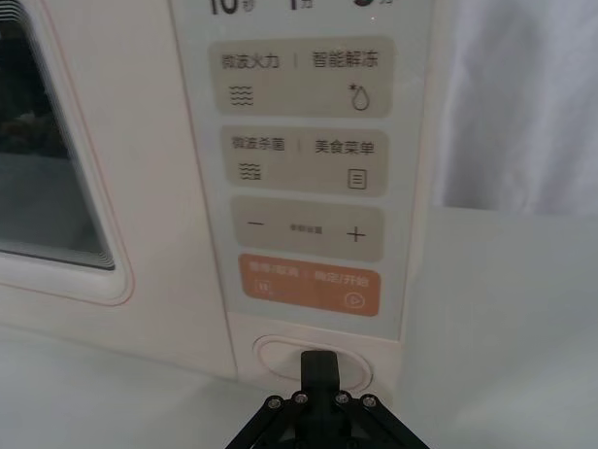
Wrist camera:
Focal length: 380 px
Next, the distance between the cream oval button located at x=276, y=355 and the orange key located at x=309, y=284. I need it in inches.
About 1.9 in.
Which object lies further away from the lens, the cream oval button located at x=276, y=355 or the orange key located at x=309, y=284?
The cream oval button.
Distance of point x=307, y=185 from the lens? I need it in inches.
About 5.3 in.
